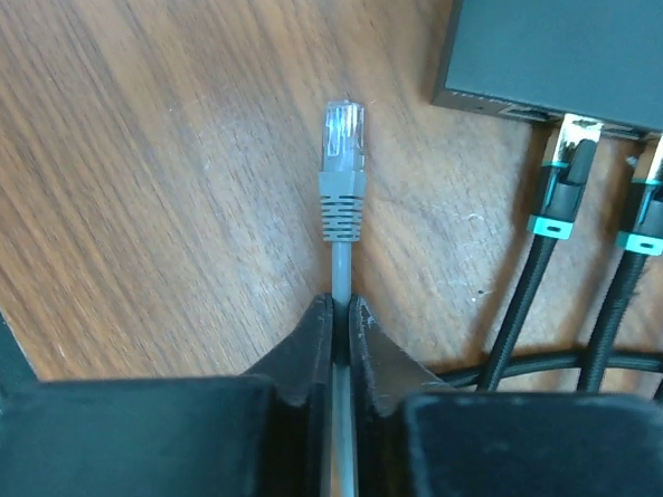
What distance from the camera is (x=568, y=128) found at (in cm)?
12.4

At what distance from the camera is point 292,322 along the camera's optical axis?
158 millimetres

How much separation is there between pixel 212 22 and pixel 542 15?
0.100 meters

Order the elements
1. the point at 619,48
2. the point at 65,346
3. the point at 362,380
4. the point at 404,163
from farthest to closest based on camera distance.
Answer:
the point at 65,346 > the point at 404,163 > the point at 619,48 > the point at 362,380

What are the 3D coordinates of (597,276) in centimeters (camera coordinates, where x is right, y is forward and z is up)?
(9.1, 14.6, -1.0)

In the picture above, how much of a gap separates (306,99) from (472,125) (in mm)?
55

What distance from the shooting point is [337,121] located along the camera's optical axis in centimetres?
13.2

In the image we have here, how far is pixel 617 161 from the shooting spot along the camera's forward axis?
0.140 meters

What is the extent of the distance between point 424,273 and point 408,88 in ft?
0.202

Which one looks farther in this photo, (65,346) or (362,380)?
(65,346)

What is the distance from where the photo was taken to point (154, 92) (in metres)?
0.150

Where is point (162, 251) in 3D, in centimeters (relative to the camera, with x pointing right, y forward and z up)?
(-6.0, 15.8, -0.1)

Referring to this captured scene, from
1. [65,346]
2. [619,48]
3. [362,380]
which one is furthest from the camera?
[65,346]

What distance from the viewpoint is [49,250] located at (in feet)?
0.529

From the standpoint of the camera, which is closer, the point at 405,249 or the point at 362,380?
the point at 362,380

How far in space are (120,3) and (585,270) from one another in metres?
0.180

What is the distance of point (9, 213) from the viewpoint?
0.526ft

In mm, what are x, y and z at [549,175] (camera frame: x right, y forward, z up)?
(65, 128, 22)

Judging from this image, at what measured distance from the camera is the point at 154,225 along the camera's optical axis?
0.156 m

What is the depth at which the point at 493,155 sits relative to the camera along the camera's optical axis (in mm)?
143

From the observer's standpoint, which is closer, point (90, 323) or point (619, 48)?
point (619, 48)
